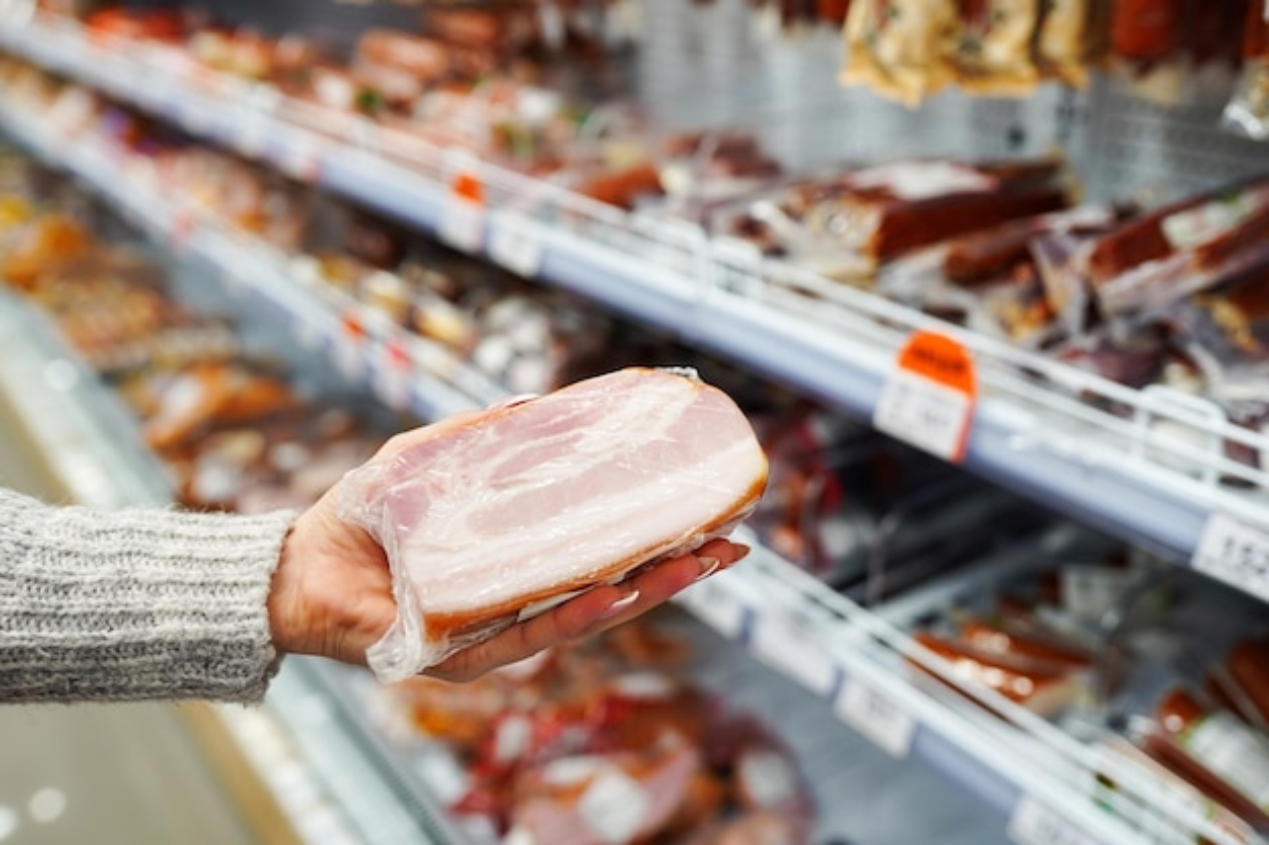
Compare the depth of pixel (501,525) and pixel (990,254). Which is farther? Tell me briefly. That would be pixel (990,254).
When you look at this photo, can you tell me which of the two, the price tag near (929,396) or pixel (923,238), is positioned farther away from the camera that took it? Tell me briefly. Pixel (923,238).
How long would a straight line from pixel (1221,298) to the price tag near (929,396) be (m)? Tell me briefly. Straight line: 0.22 metres.
